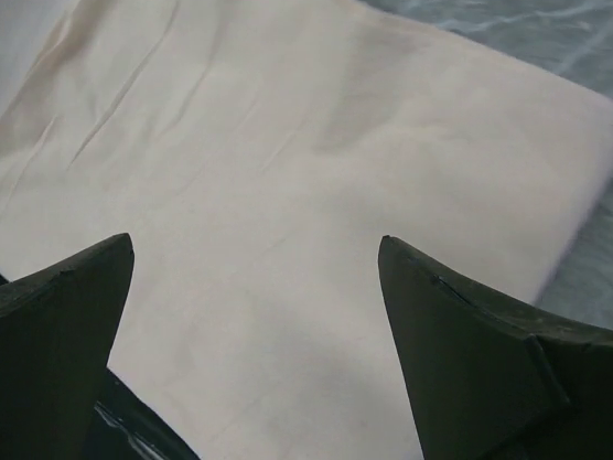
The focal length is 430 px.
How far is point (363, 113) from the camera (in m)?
0.271
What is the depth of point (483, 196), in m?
0.241
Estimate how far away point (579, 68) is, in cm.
30.1
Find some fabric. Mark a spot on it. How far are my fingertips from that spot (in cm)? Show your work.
Where the fingertips would meet: at (253, 247), depth ≈ 14.9 cm
Fabric: at (214, 107), depth ≈ 30.4 cm
Forward = object depth - fingertip depth = 30.4 - 14.9 = 15.5 cm
Right of the fingertips ≈ -3.3 cm
Down from the fingertips ≈ -7.9 cm
Total distance = √(forward² + right² + down²) = √(15.5² + (-3.3)² + (-7.9)²) = 17.7 cm
